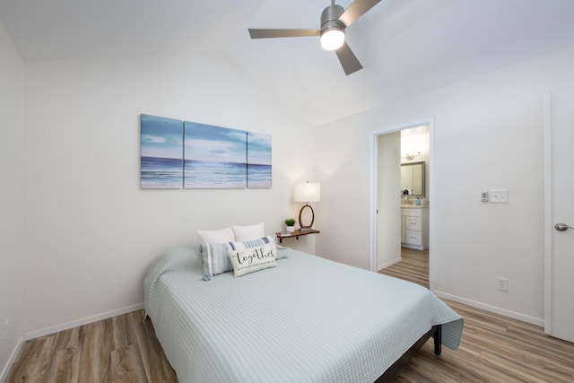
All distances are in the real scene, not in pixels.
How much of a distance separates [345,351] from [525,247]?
2160mm

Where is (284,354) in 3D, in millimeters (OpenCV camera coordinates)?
(-10, 722, 1080)

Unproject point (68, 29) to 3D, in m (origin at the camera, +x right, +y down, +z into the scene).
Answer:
(-1.57, -1.17, 1.76)

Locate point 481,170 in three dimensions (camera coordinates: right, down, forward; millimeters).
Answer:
(1925, -204, 2422)

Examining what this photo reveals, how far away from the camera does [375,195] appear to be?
3363 mm

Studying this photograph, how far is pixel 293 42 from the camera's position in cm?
265

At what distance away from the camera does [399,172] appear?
13.6 ft

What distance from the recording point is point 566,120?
1.91 metres

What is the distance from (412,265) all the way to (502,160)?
2.13 meters

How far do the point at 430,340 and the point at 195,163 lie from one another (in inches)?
110

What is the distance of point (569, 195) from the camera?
191cm

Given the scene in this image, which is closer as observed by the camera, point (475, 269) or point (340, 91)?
point (475, 269)

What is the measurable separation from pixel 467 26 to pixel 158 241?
347cm

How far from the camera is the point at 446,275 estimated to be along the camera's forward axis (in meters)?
2.68

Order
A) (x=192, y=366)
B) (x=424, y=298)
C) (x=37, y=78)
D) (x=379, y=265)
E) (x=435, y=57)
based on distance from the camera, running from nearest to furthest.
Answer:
(x=192, y=366) < (x=424, y=298) < (x=37, y=78) < (x=435, y=57) < (x=379, y=265)

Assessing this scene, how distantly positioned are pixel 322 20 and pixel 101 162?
225cm

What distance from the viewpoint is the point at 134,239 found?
7.98 feet

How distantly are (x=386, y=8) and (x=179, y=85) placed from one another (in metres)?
2.16

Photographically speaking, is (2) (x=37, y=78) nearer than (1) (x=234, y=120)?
Yes

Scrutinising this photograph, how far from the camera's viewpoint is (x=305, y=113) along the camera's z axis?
3861 mm

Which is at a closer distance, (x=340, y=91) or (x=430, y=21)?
(x=430, y=21)

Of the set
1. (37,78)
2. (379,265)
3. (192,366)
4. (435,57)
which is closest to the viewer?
(192,366)

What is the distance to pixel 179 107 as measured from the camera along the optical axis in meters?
2.71
